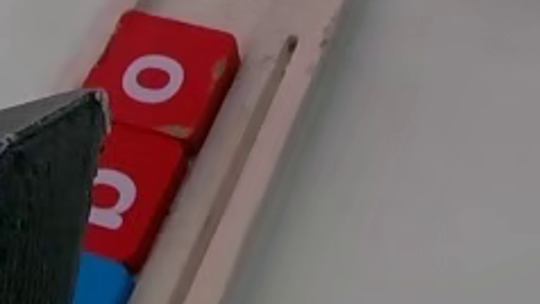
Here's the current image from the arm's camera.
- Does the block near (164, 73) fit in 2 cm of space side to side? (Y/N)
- N
